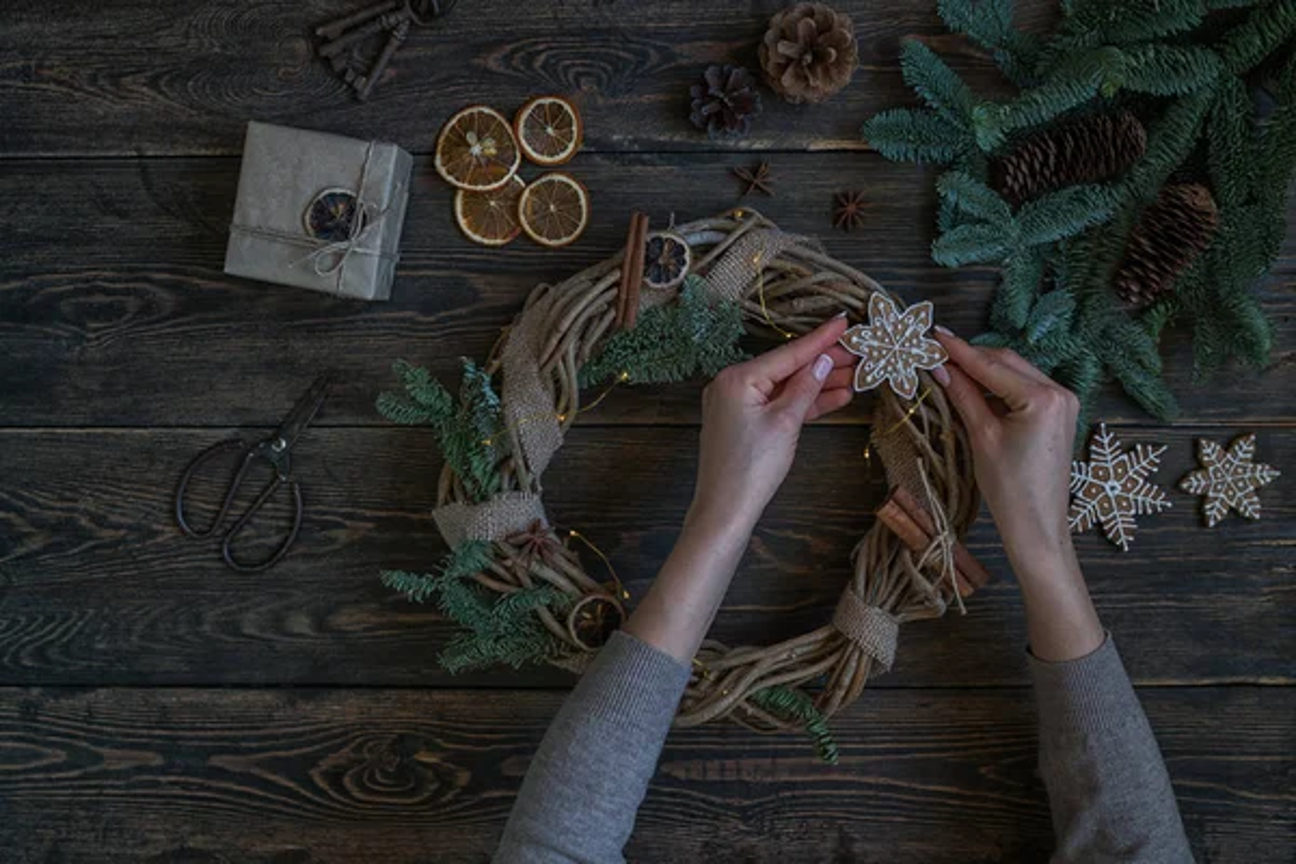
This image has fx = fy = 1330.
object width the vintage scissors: 8.3cm.
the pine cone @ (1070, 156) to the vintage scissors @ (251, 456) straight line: 63.4cm.
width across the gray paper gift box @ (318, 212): 11.9cm.
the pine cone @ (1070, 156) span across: 4.1cm.
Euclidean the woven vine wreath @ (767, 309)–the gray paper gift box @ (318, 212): 32.7cm.
